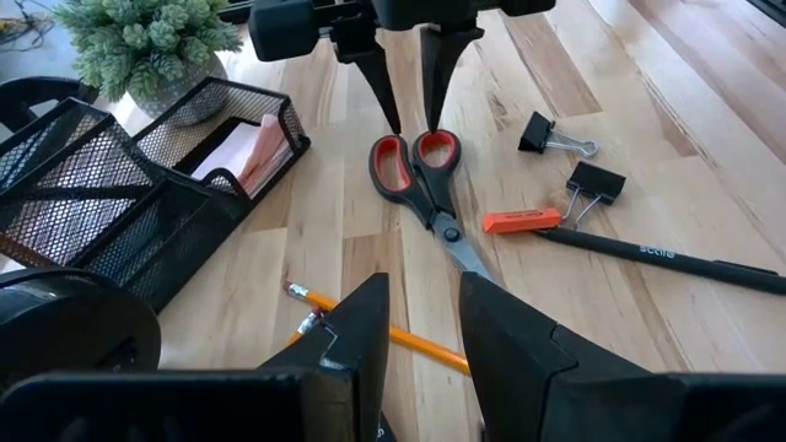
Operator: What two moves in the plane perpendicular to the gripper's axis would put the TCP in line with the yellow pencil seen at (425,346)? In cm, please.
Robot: 0.7 centimetres to the right; 9.0 centimetres down.
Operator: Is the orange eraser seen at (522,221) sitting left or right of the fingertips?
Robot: Right.
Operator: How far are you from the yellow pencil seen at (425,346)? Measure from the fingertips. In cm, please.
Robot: 13.2 centimetres.
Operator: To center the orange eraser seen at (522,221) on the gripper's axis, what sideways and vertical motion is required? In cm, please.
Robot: 7.2 centimetres to the right; 3.1 centimetres down.
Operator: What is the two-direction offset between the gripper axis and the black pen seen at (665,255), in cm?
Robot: 15.2 centimetres to the right; 4.4 centimetres down.
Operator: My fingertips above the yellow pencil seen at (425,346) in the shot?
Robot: Yes.
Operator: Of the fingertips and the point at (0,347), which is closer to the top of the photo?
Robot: The fingertips.
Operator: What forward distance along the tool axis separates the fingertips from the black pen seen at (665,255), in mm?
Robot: 121 millimetres.
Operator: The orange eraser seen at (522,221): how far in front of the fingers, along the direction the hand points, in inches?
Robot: 5.8 inches.
